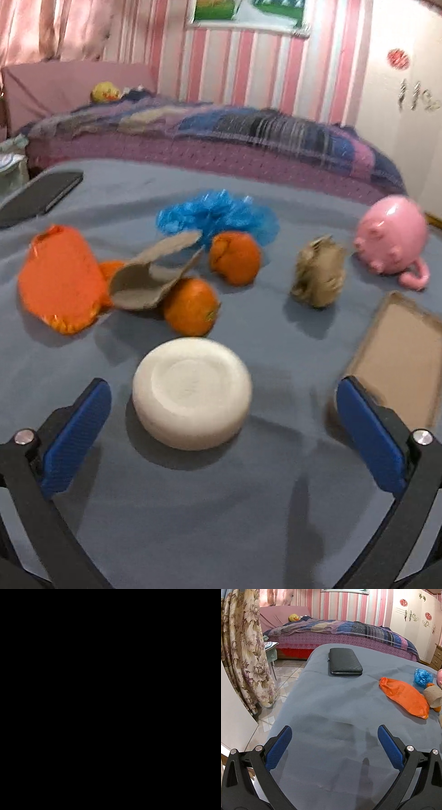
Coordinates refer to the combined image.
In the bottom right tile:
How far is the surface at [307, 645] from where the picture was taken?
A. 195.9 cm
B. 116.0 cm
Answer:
B. 116.0 cm
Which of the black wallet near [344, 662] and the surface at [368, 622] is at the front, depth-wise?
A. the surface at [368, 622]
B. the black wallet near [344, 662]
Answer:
B. the black wallet near [344, 662]
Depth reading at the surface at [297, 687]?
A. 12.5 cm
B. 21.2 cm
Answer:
B. 21.2 cm
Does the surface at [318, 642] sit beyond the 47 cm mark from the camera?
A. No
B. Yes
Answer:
B. Yes
